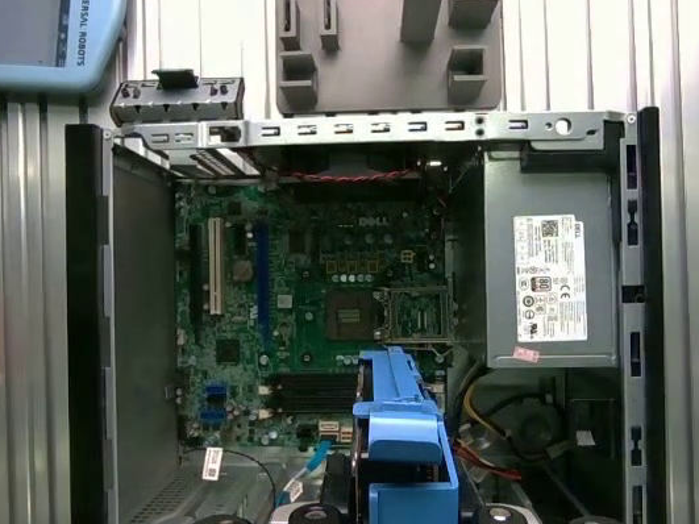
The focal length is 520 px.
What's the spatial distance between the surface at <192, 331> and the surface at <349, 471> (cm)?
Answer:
Best guess: 36.8 cm.
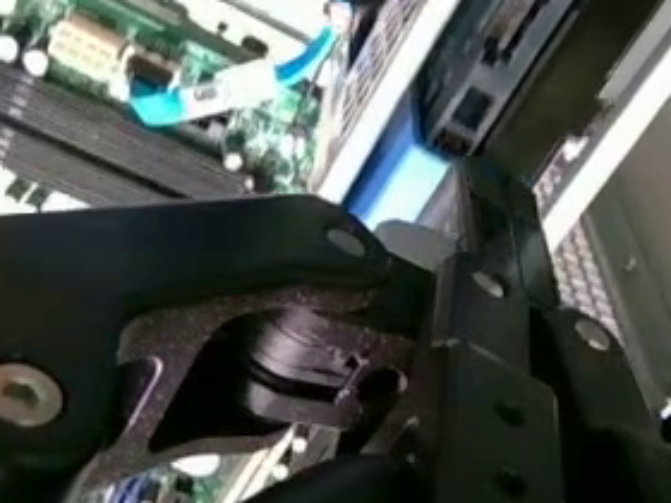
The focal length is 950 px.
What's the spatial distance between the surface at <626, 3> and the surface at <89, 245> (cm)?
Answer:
Best guess: 10.2 cm.
